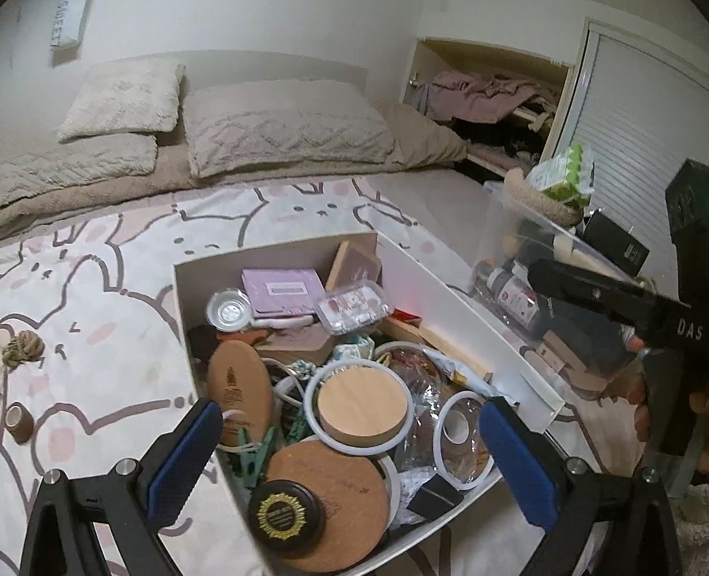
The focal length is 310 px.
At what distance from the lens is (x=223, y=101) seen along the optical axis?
774mm

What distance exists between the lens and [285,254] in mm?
351

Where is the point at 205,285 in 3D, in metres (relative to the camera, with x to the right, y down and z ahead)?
(-0.162, -0.005, 0.308)

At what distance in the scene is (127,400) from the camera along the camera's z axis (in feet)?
0.81

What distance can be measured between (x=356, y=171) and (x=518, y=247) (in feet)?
2.04

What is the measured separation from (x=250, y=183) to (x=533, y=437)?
2.714 ft

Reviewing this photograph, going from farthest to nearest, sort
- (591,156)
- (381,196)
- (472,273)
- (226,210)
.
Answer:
1. (381,196)
2. (226,210)
3. (472,273)
4. (591,156)

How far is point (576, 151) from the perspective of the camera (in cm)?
35.4

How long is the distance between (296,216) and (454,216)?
427 mm

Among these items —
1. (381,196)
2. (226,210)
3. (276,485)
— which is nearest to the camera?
(276,485)

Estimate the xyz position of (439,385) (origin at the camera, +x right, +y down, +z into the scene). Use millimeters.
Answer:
(72, 82, 245)

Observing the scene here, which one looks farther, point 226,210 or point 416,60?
point 416,60

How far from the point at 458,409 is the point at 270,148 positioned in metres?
0.81

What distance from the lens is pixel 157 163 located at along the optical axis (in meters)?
0.65

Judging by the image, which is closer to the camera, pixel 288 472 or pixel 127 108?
pixel 288 472

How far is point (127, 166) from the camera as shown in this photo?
58.2cm

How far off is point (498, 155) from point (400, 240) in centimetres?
84.3

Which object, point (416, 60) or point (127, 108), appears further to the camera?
point (416, 60)

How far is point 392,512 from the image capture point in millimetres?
161

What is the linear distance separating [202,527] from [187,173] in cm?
78.1

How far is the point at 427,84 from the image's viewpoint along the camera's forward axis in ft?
3.96

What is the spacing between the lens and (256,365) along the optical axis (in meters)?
0.21

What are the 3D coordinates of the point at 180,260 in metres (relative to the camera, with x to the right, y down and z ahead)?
(-0.290, -0.051, 0.455)
